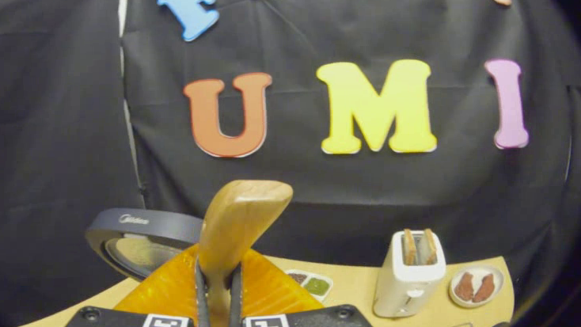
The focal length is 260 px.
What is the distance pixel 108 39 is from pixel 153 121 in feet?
1.470

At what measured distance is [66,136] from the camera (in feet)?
2.069

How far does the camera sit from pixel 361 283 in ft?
2.029

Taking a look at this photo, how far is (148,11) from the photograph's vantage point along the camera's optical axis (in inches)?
28.12

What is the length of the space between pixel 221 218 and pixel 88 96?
92.2 centimetres

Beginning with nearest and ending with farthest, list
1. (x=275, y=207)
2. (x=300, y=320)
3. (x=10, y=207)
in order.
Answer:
(x=300, y=320) < (x=275, y=207) < (x=10, y=207)

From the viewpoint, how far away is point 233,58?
0.763 meters

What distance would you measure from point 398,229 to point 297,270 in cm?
34.6

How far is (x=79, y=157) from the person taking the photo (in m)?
0.664

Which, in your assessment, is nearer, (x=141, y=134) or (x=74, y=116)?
(x=74, y=116)

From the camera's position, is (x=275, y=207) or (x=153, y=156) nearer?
(x=275, y=207)

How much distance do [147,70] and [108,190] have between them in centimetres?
54.7

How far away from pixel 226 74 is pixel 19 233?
1.161 metres

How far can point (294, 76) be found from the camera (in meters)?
0.756

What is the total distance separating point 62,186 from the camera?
63.9 centimetres

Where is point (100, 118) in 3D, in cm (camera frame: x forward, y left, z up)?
(70.0, 66.7, 18.2)

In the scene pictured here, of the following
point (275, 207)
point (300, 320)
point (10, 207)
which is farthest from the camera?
point (10, 207)

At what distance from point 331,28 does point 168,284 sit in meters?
0.844

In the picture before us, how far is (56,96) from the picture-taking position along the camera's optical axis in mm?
595

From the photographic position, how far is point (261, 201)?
3.75 inches

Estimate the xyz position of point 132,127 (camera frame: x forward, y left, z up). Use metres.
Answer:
(0.834, 0.606, 0.156)

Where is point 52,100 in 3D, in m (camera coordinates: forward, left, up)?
(0.591, 0.850, 0.260)

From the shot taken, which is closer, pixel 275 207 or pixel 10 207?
pixel 275 207
